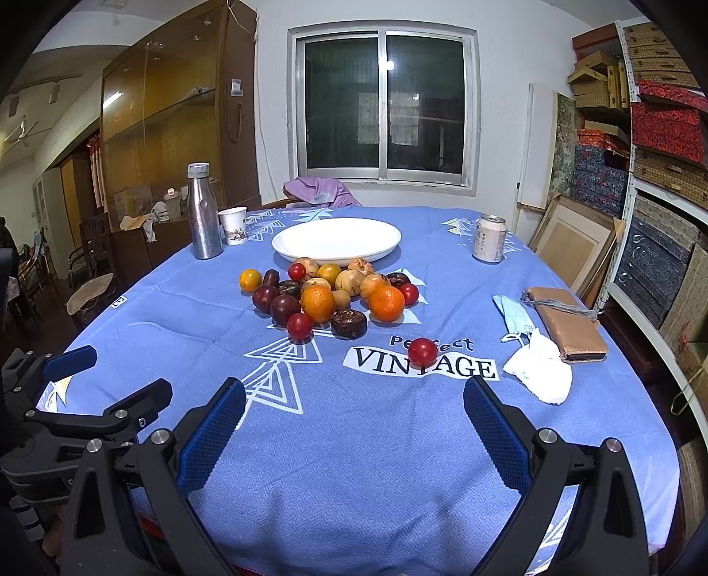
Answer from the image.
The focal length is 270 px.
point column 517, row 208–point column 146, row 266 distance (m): 2.42
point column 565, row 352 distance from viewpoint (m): 0.26
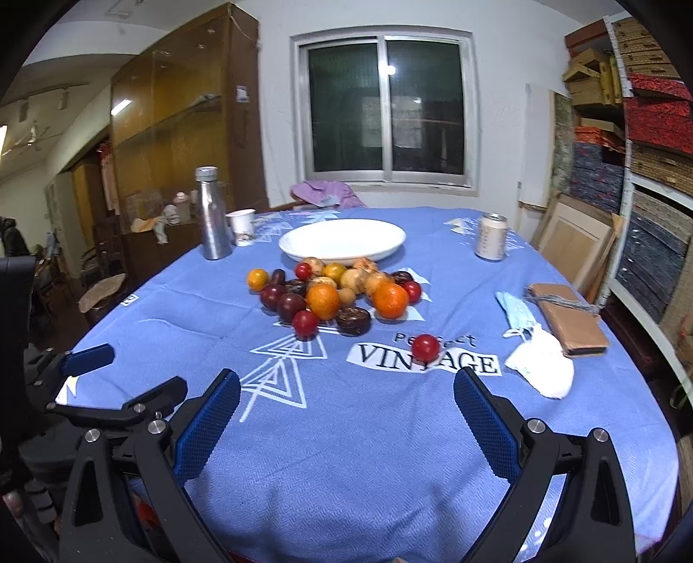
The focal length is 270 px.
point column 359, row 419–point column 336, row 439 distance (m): 0.03
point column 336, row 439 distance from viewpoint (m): 0.20
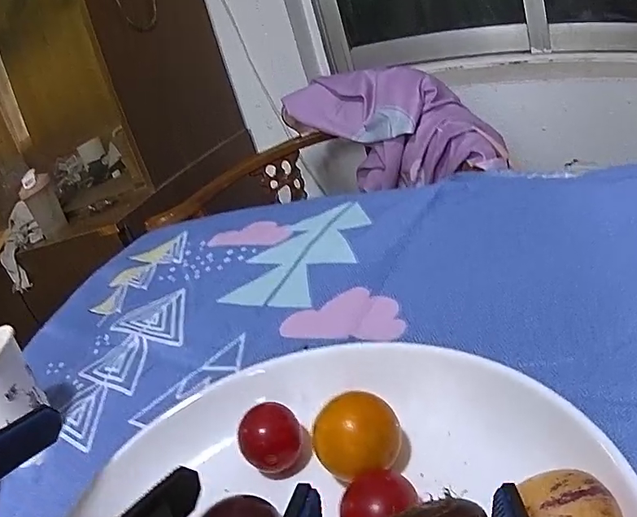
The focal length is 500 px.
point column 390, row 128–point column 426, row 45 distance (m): 0.47
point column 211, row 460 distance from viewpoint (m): 0.23
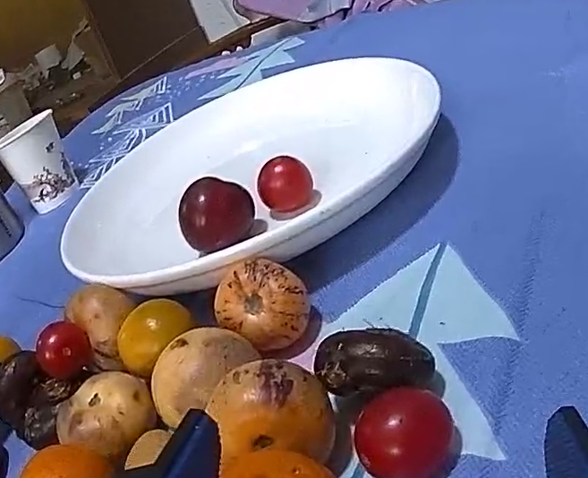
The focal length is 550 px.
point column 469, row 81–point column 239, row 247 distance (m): 0.25
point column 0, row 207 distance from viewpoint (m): 0.48
